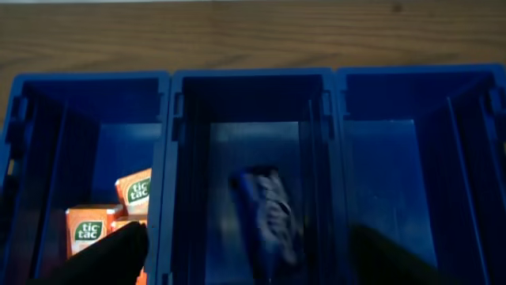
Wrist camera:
Moving straight along its axis, the tool tip reaches the level of the blue candy bar at pixel (268,214) after 5.7 cm.
